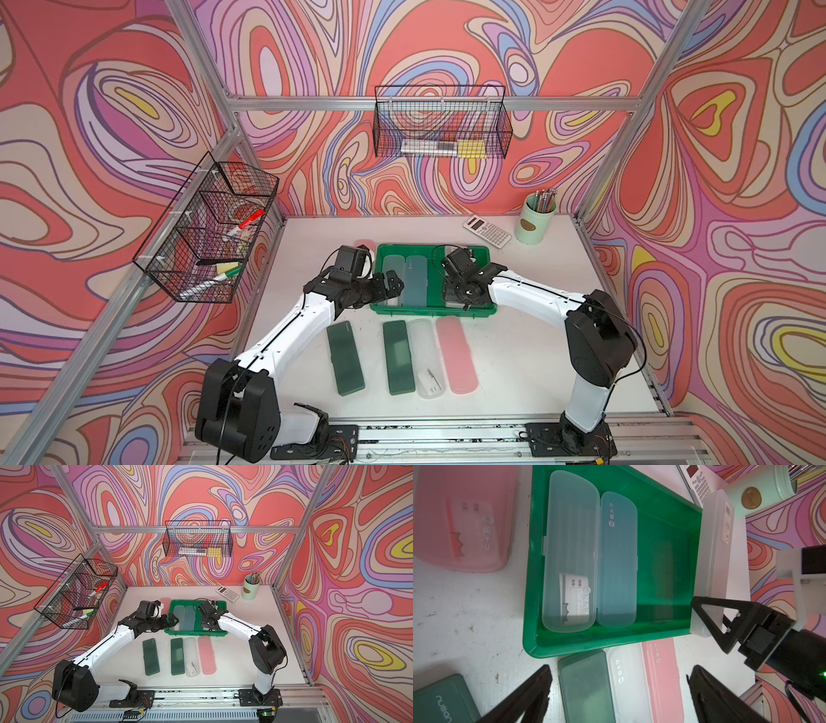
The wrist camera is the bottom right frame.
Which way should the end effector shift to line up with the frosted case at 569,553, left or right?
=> left
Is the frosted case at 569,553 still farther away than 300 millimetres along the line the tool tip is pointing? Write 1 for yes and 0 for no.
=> 0
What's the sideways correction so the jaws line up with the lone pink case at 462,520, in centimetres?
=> left 16.7 centimetres
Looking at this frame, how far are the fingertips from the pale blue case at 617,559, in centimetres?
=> 18.7 centimetres
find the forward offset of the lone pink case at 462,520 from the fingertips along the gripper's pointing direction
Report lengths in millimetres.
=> 106 millimetres
